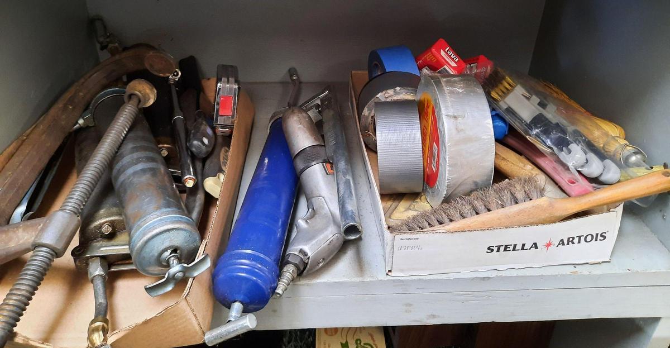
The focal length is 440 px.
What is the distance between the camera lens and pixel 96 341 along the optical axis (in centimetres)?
39

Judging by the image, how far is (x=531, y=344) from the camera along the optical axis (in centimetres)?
81

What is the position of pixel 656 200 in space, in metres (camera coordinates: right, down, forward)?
(0.39, 0.03, 0.53)

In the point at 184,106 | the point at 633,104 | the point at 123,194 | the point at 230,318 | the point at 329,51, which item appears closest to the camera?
the point at 230,318

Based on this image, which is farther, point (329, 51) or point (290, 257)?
point (329, 51)

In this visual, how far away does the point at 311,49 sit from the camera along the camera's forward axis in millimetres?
875

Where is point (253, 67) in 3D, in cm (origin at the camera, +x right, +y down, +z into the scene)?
(-17, -22, 90)

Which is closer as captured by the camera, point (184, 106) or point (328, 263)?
point (328, 263)

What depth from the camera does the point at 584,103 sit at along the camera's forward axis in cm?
69

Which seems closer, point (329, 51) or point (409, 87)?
point (409, 87)

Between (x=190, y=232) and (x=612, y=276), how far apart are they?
1.48ft

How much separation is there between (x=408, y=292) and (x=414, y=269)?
31 millimetres

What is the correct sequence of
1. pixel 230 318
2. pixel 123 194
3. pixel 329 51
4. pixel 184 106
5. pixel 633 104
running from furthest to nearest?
pixel 329 51 > pixel 184 106 > pixel 633 104 > pixel 123 194 > pixel 230 318

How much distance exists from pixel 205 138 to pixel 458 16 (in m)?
0.54

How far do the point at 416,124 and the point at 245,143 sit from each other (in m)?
0.28

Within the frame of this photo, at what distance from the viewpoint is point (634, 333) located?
58 cm

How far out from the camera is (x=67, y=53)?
73 cm

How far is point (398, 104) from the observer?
1.85 feet

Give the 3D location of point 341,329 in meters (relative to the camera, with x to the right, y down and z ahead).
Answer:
(0.01, 0.26, 0.75)

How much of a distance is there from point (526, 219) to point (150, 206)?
0.39m

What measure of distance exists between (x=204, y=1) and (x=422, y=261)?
2.05 feet

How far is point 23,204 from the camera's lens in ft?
1.74

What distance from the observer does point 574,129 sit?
0.59 meters
